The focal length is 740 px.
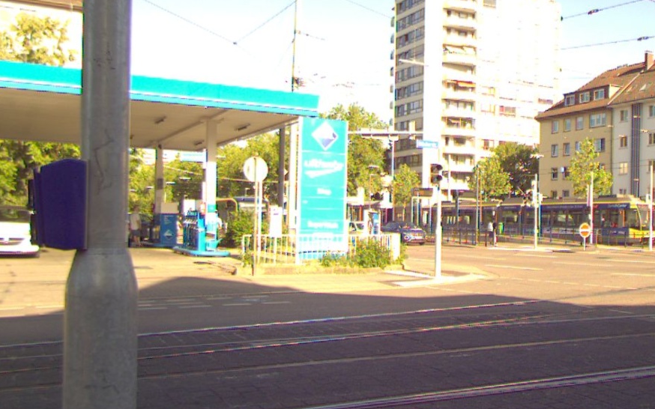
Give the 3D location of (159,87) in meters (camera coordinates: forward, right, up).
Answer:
(22.66, -4.87, 3.31)

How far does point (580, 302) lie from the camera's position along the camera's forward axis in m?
11.6

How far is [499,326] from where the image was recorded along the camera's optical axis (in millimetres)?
8998

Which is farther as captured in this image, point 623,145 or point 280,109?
point 623,145

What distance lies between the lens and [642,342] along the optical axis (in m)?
7.54

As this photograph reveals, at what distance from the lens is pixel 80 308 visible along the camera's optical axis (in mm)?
11605

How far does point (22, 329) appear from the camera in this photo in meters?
8.95

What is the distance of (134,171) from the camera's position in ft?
167

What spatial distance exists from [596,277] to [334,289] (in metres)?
6.48

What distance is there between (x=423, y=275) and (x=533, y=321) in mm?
8569

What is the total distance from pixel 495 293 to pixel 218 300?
16.0 feet

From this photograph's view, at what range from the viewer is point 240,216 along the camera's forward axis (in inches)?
1397

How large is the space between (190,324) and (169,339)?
110cm

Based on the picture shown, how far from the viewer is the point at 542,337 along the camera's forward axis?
8200mm

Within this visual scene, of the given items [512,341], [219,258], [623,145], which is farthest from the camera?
[623,145]

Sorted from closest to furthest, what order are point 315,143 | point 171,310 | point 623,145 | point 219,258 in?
point 171,310, point 315,143, point 219,258, point 623,145

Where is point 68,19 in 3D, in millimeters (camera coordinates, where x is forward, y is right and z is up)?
(1663, -544, 377)

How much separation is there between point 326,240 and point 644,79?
6592cm

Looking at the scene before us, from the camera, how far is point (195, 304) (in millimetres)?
12014

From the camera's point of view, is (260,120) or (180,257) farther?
(260,120)

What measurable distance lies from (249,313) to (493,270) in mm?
11562

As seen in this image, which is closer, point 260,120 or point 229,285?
point 229,285

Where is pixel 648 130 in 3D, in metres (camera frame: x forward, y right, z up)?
(73.22, 33.33, 7.38)
